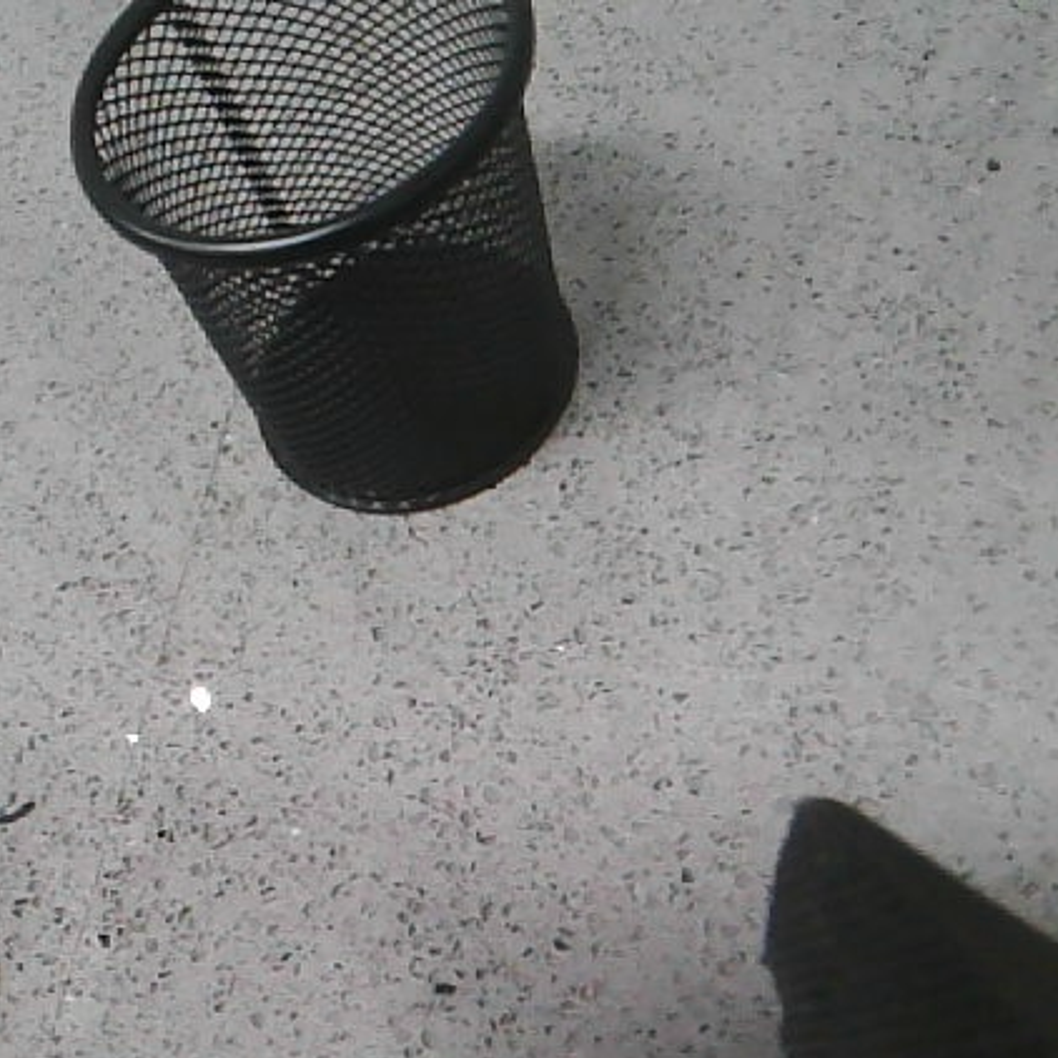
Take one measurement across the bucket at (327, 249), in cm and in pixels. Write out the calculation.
Actual size ≈ 7.8 cm
Opposite edges: (168, 270), (546, 220)
Apparent size = √((546 - 168)² + (270 - 220)²) = 381 px
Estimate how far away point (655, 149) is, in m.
0.322
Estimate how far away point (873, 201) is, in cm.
29.7
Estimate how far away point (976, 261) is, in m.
0.281
